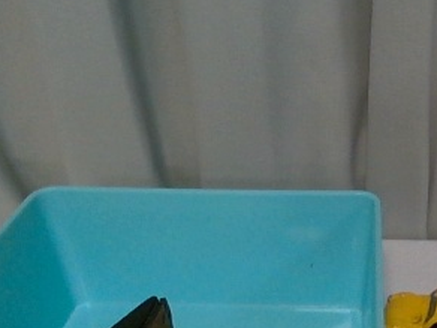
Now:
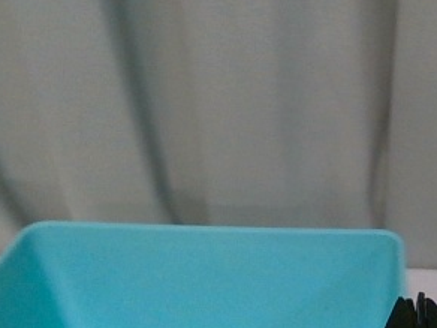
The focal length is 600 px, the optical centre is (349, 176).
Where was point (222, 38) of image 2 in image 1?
[214, 18]
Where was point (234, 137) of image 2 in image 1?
[225, 112]
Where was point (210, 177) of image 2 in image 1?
[203, 151]
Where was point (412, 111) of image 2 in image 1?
[387, 86]
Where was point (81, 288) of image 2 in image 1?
[84, 251]
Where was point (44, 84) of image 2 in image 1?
[50, 63]
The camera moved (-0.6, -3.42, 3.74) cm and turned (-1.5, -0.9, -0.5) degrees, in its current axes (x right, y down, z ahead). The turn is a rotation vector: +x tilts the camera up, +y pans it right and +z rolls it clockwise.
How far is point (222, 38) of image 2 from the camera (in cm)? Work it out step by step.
In image 1: (214, 18)
Lens distortion: small
Without the rotation = (214, 18) rotated by (1.5, 0.9, 0.5) degrees = (224, 1)
Parallax in y = 1 - 38 = -37 px
Pixels from centre = 1 - 176 = -175 px
Depth = (focal length × move down - pixels from centre × move ahead) / parallax = (600 × (-3.42) - (-175) × 3.74) / (-37) = (-2052 - (-654.5)) / (-37) = -1397.5 / (-37) = 37.8 cm
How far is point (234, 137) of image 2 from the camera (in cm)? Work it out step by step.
In image 1: (225, 112)
Lens distortion: small
Without the rotation = (225, 112) rotated by (1.5, 0.9, 0.5) degrees = (235, 95)
Parallax in y = 95 - 137 = -42 px
Pixels from centre = 95 - 176 = -81 px
Depth = (focal length × move down - pixels from centre × move ahead) / parallax = (600 × (-3.42) - (-81) × 3.74) / (-42) = (-2052 - (-302.94)) / (-42) = -1749.06 / (-42) = 41.6 cm
